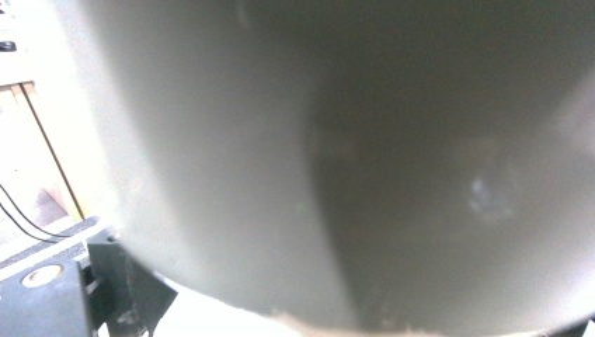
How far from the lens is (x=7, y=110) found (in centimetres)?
117.6

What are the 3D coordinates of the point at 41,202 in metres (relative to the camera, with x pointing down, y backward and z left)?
(0.164, -1.449, 1.230)

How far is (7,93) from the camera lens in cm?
115.3

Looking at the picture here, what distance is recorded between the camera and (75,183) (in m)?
1.470

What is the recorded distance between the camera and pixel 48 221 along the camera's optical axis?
145.3 cm

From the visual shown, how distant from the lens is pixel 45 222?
144.1cm

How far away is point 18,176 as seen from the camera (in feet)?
4.329

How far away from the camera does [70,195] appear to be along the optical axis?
1.485 meters

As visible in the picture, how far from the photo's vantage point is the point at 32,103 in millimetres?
1228

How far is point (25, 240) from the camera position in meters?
1.359
